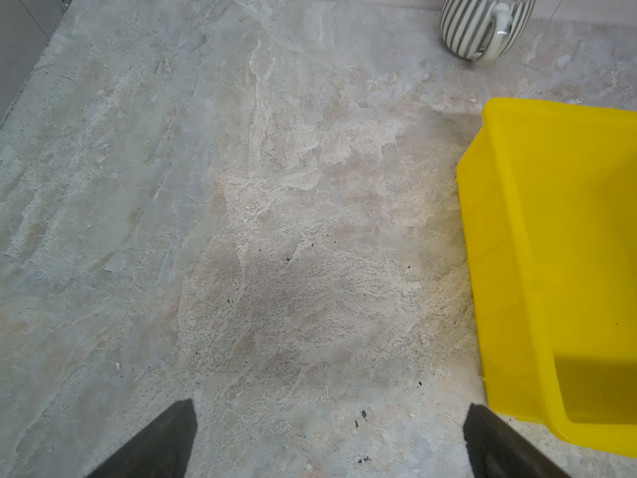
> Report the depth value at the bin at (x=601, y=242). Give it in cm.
~26.0 centimetres
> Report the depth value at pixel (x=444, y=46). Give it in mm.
~357 millimetres
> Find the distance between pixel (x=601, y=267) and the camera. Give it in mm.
~251 millimetres
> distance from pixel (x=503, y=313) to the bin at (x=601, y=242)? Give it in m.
~0.167 metres
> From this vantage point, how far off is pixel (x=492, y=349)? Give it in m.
~0.202 metres
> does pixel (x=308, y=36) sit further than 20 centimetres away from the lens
Yes
